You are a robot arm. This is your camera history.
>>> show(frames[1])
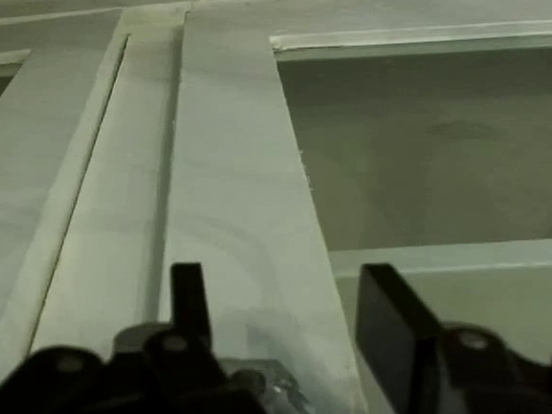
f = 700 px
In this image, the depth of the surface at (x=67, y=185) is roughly 30.4 centimeters.
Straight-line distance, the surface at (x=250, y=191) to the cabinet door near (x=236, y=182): 1.0 centimeters.
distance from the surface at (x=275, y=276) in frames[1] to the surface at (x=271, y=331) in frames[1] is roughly 2.8 centimeters
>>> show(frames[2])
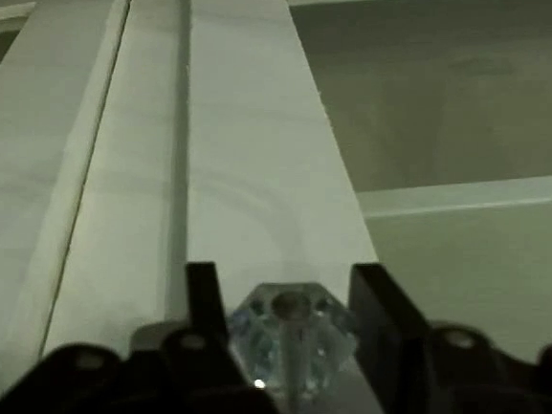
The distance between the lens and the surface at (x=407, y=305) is 14.8 centimeters.
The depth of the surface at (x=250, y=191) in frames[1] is 28.0 centimeters.
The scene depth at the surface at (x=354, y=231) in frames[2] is 22.2 centimeters.
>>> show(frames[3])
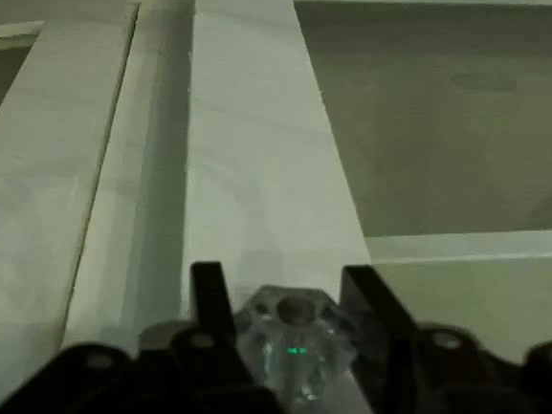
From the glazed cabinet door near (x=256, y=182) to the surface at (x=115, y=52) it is 21.6 centimeters.
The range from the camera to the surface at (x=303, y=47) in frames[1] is 46.9 centimeters.
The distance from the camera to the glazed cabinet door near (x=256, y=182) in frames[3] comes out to 26.1 centimeters.
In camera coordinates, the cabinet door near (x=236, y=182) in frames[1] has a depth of 28.8 centimeters.
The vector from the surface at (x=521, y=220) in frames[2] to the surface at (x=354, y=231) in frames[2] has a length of 13.6 centimeters.
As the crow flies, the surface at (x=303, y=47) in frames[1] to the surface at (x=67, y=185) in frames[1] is 22.0 centimeters.
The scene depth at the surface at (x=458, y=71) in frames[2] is 59.9 centimeters.
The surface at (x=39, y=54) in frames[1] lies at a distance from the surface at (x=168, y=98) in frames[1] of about 11.7 centimeters.
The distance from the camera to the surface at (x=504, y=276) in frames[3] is 34.7 centimeters.
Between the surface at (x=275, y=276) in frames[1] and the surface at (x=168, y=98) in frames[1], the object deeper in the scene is the surface at (x=168, y=98) in frames[1].
